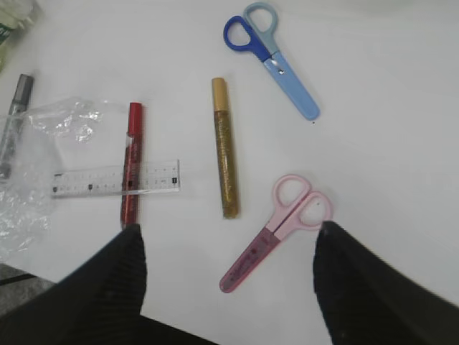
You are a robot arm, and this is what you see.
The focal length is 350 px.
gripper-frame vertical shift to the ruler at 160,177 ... Down: 0.075 meters
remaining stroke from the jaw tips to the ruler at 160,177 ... 0.187 meters
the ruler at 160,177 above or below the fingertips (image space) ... Above
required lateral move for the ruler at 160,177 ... Left
